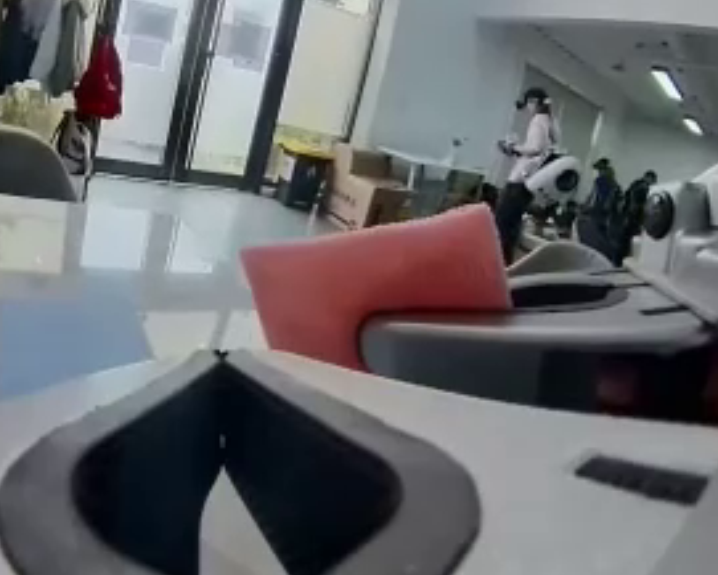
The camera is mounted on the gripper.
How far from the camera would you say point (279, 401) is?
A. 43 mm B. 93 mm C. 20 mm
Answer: B. 93 mm
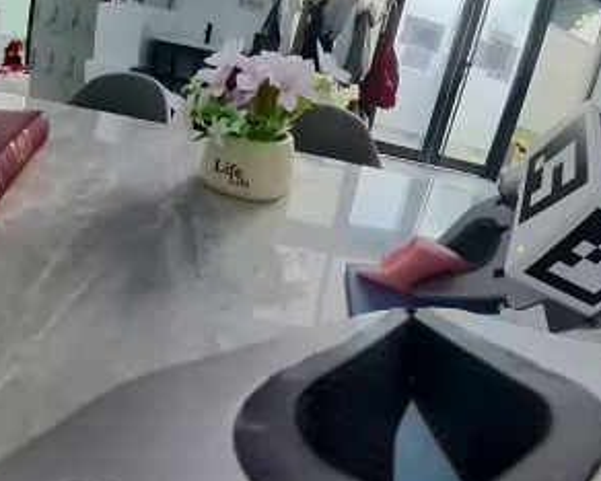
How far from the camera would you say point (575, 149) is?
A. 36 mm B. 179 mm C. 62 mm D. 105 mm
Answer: D. 105 mm
